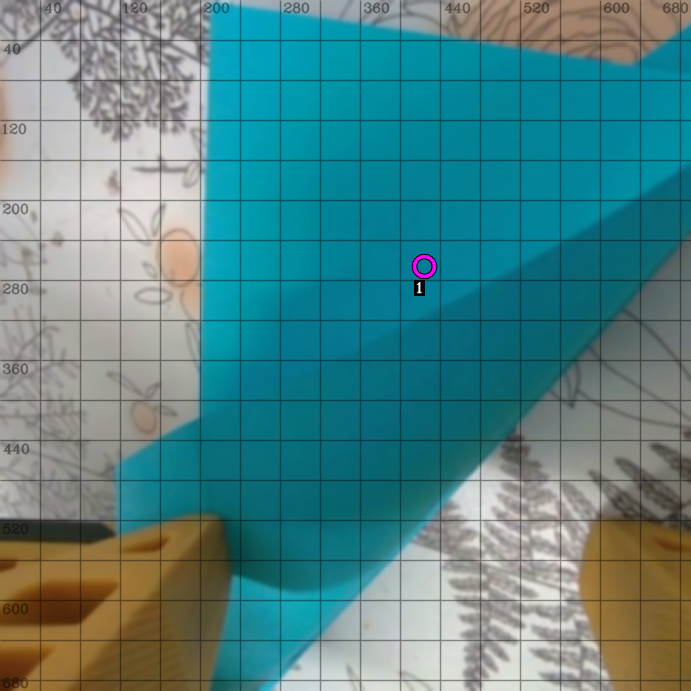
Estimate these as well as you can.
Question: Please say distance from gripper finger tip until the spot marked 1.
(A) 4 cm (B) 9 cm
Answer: (A) 4 cm

